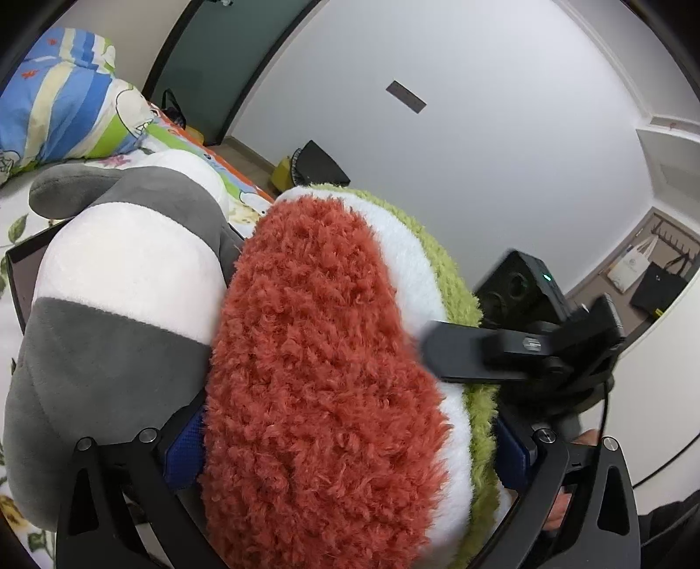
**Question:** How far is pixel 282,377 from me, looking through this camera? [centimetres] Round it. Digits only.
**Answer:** 7

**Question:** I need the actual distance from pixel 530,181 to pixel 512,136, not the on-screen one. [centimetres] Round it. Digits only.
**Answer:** 33

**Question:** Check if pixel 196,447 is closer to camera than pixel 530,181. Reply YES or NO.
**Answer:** YES

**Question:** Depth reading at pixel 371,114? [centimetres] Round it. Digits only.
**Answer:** 138

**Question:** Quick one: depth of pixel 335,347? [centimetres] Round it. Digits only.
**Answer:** 7

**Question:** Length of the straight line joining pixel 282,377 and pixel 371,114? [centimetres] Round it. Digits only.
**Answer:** 175

